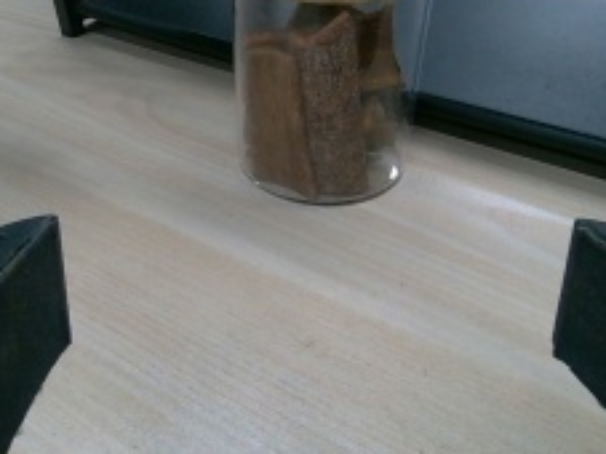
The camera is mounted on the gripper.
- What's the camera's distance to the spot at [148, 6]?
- Close to 31.9cm.
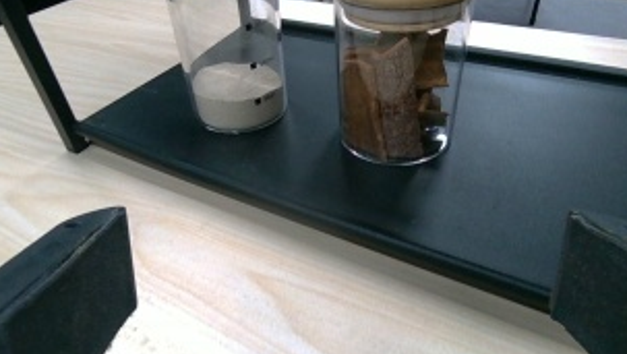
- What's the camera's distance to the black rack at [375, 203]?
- Close to 21.7cm.
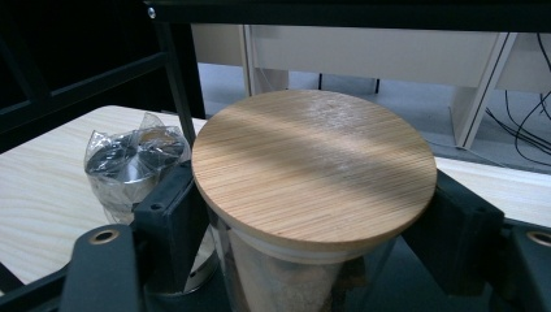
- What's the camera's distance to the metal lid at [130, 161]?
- Close to 15.0cm.
